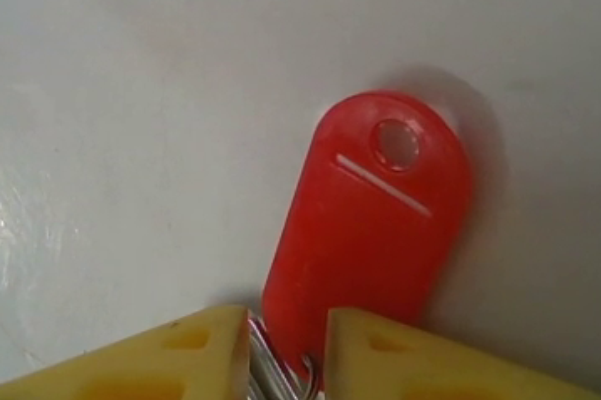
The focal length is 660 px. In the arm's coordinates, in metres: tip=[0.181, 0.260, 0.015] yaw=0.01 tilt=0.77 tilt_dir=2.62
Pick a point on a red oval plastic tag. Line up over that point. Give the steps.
Red oval plastic tag: pixel (379, 210)
Where the gripper would land: (304, 329)
Gap right in the image ≈ 0.013 m
Gap up in the image ≈ 0.020 m
Image right, in the arm's axes = (cos(yaw), sin(yaw)) = (cos(0.01), sin(0.01)) = (1.000, 0.010)
Image up, in the arm's axes = (-sin(yaw), cos(yaw)) = (-0.010, 1.000)
Move = gap right * image right + gap up * image up = 0.013 * (1.000, 0.010) + 0.020 * (-0.010, 1.000) = (0.013, 0.020) m
New position = tip + move = (0.181, 0.260) + (0.013, 0.020) = (0.194, 0.280) m
Length of the move = sqrt(0.013^2 + 0.020^2) = 0.024 m
Lined up before the move (within 0.02 m)? 0.024 >= 0.02, so no
